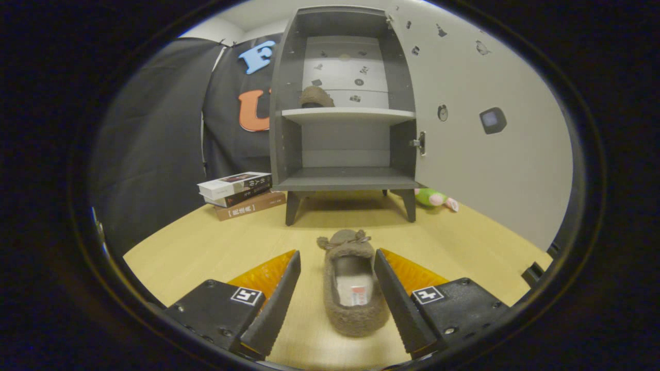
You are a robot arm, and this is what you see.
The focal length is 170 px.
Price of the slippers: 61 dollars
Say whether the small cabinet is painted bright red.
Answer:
No, it's grey.
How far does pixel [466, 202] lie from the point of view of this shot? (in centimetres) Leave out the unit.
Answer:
21.1
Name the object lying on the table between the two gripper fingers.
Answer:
A fuzzy brown slipper
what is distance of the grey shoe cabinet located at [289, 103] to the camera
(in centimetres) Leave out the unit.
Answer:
43.4
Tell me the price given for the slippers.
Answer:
The slippers are priced at 61 dollars.
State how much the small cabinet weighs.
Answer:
The photo doesn't show how much the cabinet weighs, so I can't tell.
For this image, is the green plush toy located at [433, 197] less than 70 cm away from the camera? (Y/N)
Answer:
Y
